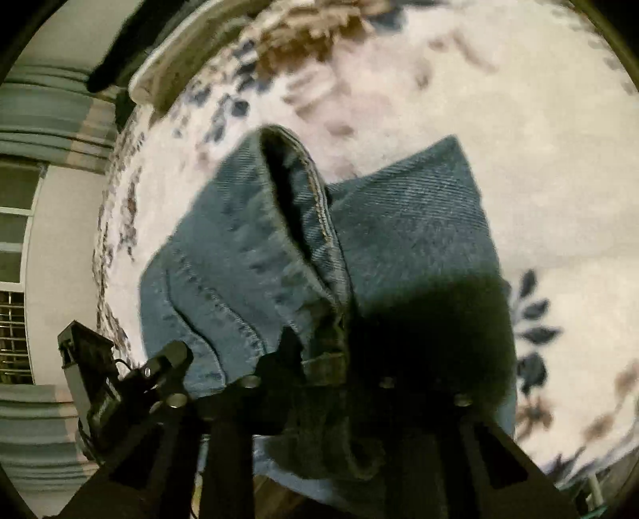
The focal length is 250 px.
range pixel [275, 135] to pixel [277, 232] (millimetres) = 65
true distance pixel [445, 340] to pixel [324, 194] (millimetres) = 105
pixel [446, 184] observed depth (millimetres) = 109
pixel [446, 184] to pixel [264, 201] straight line (millimetres) = 102
depth order pixel [445, 340] vs pixel [264, 201] - farther = pixel [264, 201]
pixel [324, 194] distance from lens (millimetres) = 138
pixel [277, 232] camera distance (millimetres) = 138
greater camera distance (pixel [275, 135], pixel [428, 224]) = pixel [275, 135]
